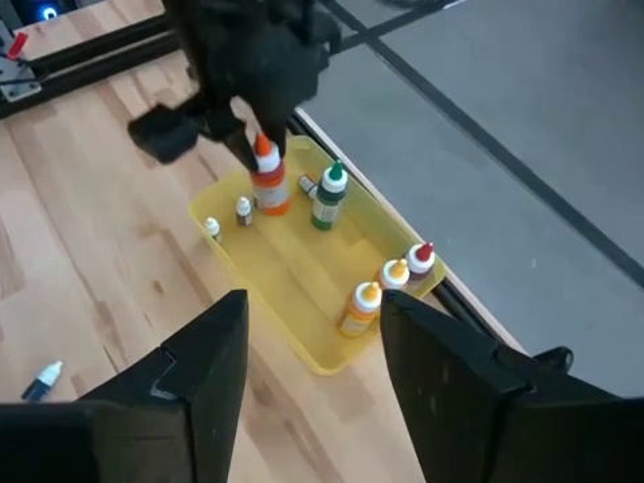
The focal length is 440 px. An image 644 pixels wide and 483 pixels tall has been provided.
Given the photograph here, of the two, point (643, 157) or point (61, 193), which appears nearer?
point (61, 193)

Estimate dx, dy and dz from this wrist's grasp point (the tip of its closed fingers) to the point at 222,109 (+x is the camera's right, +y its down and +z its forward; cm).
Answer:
(-7.6, -11.8, 21.5)

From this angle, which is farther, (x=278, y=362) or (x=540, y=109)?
(x=540, y=109)

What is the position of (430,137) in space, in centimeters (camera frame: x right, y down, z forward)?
(44.6, -43.6, 186.9)

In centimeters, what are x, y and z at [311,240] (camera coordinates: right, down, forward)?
(-1.4, -0.1, 56.8)

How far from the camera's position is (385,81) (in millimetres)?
2008

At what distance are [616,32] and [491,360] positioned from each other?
9.671ft

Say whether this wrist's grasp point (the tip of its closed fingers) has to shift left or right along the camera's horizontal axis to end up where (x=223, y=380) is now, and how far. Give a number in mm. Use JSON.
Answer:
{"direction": "left", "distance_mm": 18}

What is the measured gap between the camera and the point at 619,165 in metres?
1.918

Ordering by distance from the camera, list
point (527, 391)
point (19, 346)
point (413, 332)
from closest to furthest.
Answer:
point (527, 391) < point (413, 332) < point (19, 346)

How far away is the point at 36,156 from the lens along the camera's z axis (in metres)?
0.577

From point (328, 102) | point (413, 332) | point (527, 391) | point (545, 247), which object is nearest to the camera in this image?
point (527, 391)

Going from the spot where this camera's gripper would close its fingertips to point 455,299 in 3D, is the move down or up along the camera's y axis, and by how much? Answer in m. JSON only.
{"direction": "down", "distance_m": 0.052}

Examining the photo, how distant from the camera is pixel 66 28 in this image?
2.288ft

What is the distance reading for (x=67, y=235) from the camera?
527 mm

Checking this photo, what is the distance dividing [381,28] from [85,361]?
2174mm

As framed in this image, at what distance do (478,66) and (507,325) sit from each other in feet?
4.204

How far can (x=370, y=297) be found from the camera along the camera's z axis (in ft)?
1.412

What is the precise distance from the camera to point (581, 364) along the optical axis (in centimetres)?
145.8

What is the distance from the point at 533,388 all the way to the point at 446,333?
0.070ft

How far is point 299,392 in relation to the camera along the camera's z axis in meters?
0.477

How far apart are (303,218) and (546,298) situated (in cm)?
127.4

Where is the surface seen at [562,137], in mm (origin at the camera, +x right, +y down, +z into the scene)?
(1026, -447, 1959)

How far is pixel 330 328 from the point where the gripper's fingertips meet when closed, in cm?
41.5

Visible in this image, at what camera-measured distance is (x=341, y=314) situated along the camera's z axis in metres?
0.526

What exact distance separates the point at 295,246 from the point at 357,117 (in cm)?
143.4
